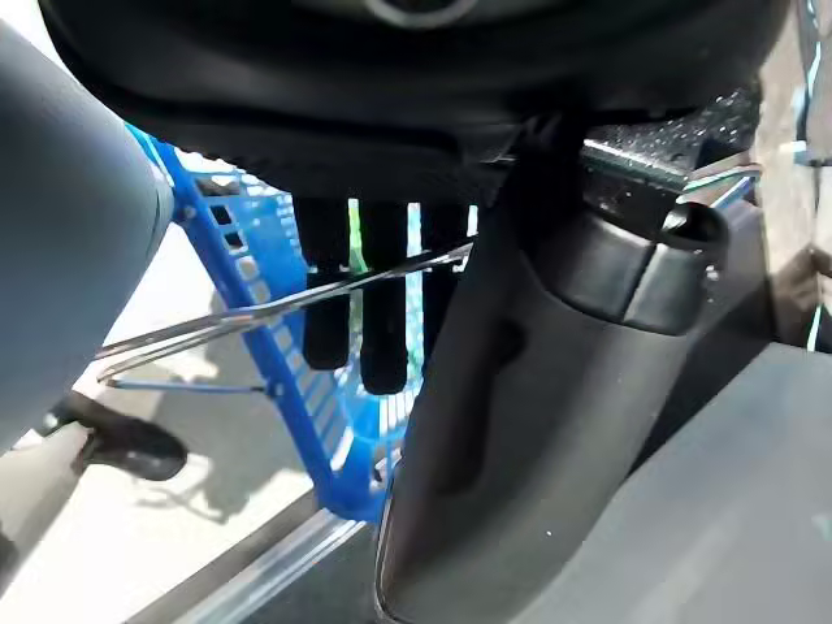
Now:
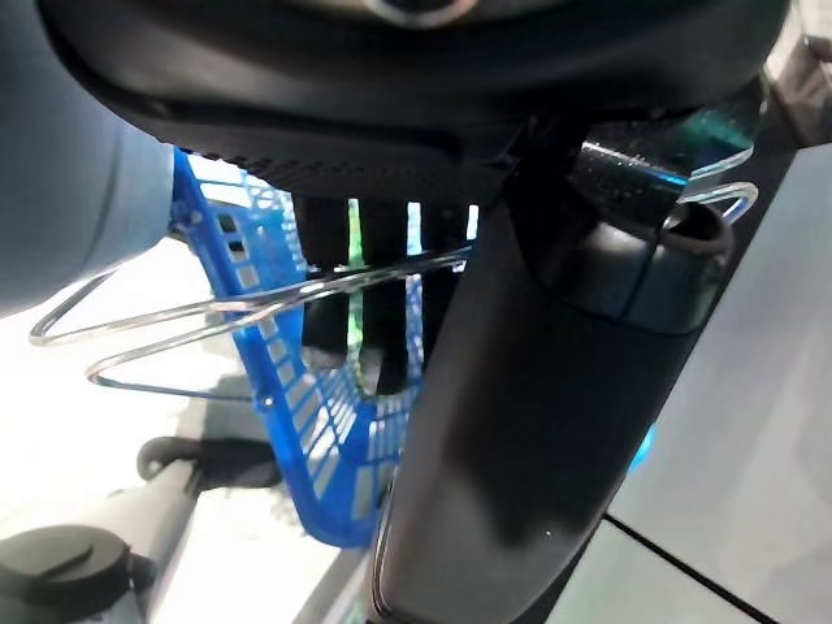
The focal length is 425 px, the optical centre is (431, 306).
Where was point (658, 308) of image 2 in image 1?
on the gripper
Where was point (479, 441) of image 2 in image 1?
on the gripper
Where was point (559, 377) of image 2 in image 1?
on the gripper
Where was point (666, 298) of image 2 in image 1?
on the gripper
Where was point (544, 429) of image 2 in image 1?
on the gripper
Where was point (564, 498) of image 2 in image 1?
on the gripper
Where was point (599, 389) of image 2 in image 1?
on the gripper
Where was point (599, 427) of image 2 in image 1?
on the gripper
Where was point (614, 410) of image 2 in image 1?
on the gripper
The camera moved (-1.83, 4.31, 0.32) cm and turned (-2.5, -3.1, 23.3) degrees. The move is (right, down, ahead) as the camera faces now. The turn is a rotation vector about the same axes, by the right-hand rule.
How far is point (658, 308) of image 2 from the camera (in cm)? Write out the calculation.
Same point in image 1: it moves with the camera, so can't triangulate
Estimated depth ≈ 6.1 cm
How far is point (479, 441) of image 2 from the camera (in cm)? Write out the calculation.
Same point in image 1: it moves with the camera, so can't triangulate
Estimated depth ≈ 7.6 cm
